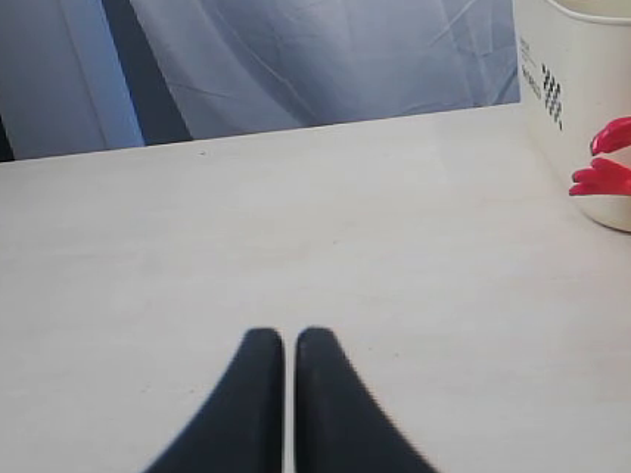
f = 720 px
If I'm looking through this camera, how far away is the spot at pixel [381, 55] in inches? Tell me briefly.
About 32.7 inches.
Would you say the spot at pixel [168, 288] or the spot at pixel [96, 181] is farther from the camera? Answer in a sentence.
The spot at pixel [96, 181] is more distant.
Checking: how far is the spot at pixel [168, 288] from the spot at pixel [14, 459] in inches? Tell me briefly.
Roughly 5.9 inches in a straight line.
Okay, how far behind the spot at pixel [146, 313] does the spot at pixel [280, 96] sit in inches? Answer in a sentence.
My estimate is 18.2 inches.
